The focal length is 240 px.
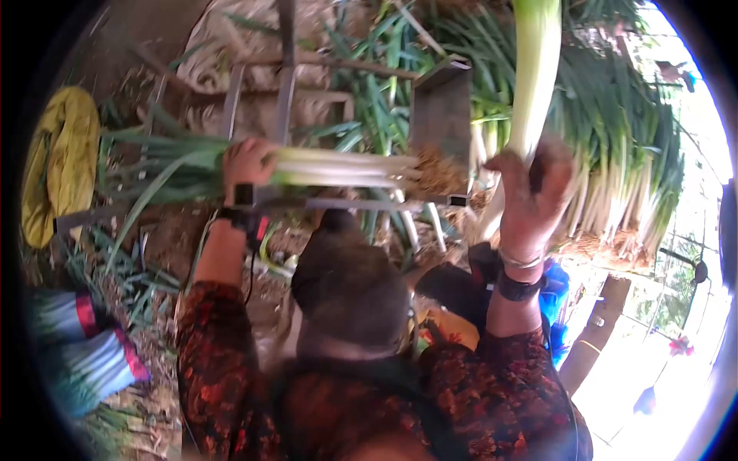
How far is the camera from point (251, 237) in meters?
0.360

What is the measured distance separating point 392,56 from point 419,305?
0.815 meters

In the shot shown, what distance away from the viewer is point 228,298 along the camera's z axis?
274 mm

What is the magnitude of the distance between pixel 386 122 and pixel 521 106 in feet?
1.788

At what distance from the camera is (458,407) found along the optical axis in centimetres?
17.5

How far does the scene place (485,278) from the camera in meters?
0.270

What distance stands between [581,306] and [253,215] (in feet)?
6.342

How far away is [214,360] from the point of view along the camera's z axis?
183 mm

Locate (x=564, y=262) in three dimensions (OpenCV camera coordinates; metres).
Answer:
(1.029, 0.139, 1.002)

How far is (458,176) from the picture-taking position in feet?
1.295

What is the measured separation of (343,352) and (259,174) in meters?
0.302

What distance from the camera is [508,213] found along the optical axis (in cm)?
19.3

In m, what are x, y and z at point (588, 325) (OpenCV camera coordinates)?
(1.899, 0.801, 1.376)

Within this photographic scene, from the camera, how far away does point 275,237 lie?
0.629m

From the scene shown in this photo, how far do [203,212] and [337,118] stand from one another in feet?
1.585

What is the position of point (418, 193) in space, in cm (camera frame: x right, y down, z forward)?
(8.5, -9.1, 49.3)

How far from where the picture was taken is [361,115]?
1.975 ft

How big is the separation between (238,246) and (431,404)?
1.074 ft
